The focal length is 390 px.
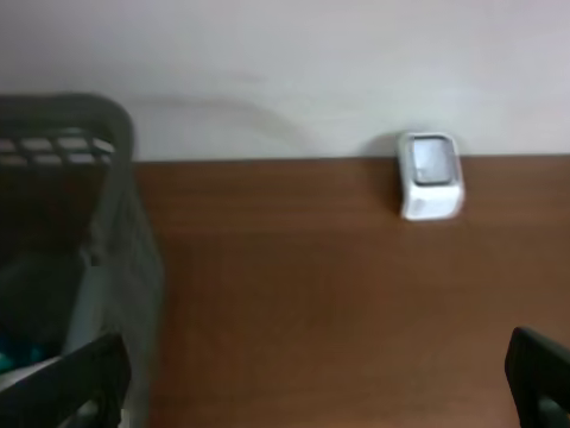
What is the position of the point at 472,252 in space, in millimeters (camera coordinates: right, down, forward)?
(300, 62, 591)

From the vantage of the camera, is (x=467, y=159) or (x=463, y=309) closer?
(x=463, y=309)

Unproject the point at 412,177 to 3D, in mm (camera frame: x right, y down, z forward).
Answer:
(200, -57, 588)

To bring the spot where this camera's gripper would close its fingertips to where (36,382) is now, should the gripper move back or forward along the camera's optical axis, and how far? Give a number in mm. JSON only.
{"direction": "back", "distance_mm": 23}

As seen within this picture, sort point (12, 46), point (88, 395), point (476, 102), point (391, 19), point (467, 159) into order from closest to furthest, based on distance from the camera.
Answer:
point (88, 395) → point (391, 19) → point (12, 46) → point (476, 102) → point (467, 159)

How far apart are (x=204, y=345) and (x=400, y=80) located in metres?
0.47

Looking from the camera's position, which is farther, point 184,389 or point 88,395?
point 184,389

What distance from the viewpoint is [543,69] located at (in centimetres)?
53.8

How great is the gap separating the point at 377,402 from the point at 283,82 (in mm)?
457

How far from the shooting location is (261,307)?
55.5 cm

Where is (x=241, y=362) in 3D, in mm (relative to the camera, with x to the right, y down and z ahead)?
(-56, 195, 515)

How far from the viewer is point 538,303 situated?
540 mm

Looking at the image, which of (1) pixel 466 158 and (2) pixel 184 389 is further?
(1) pixel 466 158

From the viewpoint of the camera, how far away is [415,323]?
533mm

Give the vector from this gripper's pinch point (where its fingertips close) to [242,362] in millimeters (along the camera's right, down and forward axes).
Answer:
(-62, 161, 420)

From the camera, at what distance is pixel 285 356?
51.7 cm

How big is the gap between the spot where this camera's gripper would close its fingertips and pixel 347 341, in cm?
45.8

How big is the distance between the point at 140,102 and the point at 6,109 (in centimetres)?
21.2

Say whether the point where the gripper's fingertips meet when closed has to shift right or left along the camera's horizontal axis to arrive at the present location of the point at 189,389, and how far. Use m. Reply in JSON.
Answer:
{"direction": "left", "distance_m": 0.128}

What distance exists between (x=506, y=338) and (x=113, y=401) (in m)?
0.57

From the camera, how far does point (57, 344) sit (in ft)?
1.67

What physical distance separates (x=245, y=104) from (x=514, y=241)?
488 mm

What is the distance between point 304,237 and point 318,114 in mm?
198

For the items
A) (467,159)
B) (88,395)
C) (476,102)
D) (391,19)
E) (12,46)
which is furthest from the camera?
(467,159)

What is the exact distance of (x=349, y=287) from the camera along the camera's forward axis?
1.861 feet

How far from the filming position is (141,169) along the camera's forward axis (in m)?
0.70

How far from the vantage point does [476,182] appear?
66.7 centimetres
